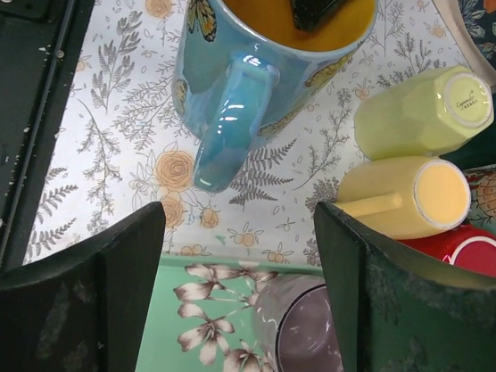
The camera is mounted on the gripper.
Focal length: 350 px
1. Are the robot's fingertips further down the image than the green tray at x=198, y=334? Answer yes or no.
No.
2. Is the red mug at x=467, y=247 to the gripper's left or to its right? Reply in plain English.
Right, as far as I can tell.
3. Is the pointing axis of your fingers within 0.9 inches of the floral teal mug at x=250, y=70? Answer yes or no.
No
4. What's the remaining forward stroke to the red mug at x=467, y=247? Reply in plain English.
Approx. 2.2 inches.
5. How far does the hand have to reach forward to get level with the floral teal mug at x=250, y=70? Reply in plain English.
Roughly 1.5 inches ahead of the tips.
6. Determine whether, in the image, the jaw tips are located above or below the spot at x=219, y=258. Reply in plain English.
In the image, the jaw tips are above the spot at x=219, y=258.
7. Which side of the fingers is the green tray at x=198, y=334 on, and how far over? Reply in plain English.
1.5 inches left, more or less.
